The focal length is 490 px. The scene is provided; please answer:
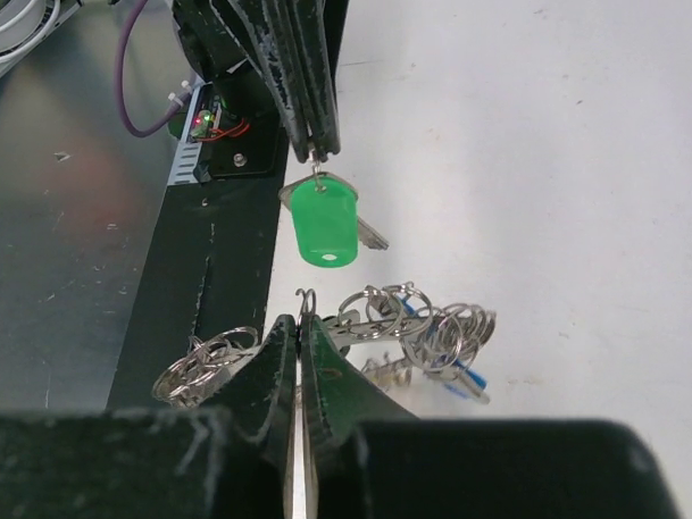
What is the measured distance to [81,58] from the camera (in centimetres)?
63.2

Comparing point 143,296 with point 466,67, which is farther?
point 466,67

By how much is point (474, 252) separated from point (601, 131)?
164mm

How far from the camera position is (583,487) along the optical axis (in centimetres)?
3.1

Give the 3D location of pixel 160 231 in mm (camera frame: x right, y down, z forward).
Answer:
(-182, -28, 467)

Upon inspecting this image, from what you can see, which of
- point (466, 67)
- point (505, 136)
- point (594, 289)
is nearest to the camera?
point (594, 289)

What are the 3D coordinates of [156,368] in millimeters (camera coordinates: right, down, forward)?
(-160, 92, 399)

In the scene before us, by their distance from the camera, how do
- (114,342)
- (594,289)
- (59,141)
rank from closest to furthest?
(594,289) → (114,342) → (59,141)

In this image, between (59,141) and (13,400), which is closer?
(13,400)

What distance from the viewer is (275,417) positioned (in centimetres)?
7.4

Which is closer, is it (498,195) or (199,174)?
(498,195)

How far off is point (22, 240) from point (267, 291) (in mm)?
289

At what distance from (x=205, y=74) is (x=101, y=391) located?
1.003 ft

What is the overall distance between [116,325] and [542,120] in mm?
429

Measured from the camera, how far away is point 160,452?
30mm

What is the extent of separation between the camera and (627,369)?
35.0 cm

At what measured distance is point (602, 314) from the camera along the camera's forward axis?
1.218 feet

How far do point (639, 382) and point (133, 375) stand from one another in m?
0.381

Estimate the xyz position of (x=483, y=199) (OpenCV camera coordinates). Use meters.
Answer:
(0.116, -0.051, 0.432)

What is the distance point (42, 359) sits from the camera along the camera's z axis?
0.419m

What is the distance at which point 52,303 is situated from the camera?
1.466 feet

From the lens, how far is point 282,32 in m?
0.139

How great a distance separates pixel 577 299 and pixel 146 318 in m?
0.354
